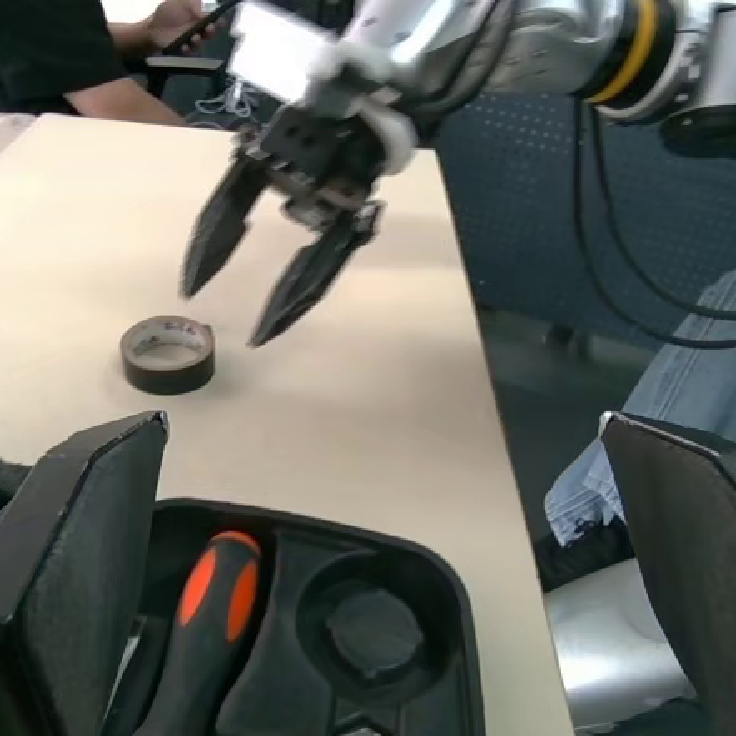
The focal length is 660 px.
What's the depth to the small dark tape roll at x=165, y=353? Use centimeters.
36.3 cm
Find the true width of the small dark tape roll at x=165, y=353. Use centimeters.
4.8 cm
